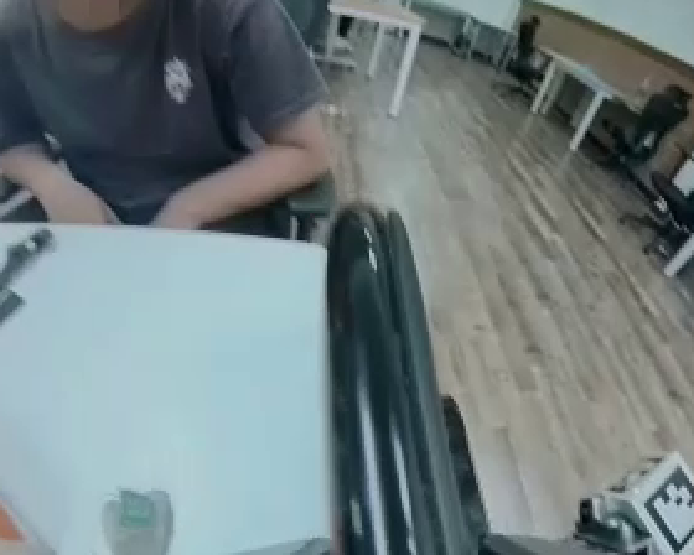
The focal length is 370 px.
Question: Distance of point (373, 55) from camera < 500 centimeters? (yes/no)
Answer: Yes.

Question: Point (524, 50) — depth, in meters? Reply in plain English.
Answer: Looking through the camera, point (524, 50) is about 4.463 meters away.

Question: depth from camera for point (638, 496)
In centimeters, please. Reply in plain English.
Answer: The z-distance from the camera to point (638, 496) is 18.6 centimeters.

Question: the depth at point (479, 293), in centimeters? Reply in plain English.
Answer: Measured from the camera, point (479, 293) is 157.7 centimeters away.

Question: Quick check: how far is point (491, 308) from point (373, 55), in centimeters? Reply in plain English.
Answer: The vector from point (491, 308) to point (373, 55) has a length of 330.5 centimeters.

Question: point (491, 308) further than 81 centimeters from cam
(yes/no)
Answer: Yes.

